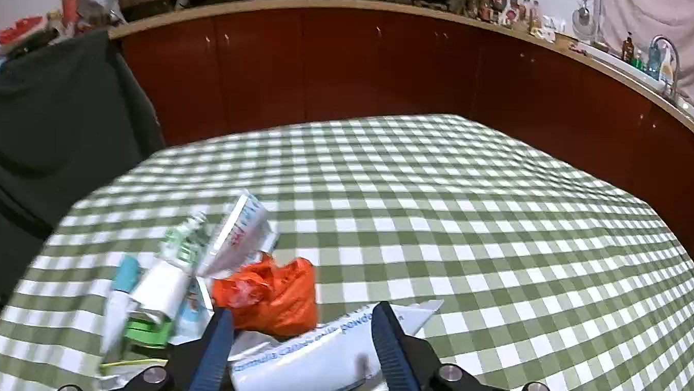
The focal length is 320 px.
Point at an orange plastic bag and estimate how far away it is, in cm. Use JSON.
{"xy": [269, 298], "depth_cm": 14.3}
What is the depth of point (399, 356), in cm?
8.5
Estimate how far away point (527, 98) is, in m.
1.18
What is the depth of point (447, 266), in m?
0.20
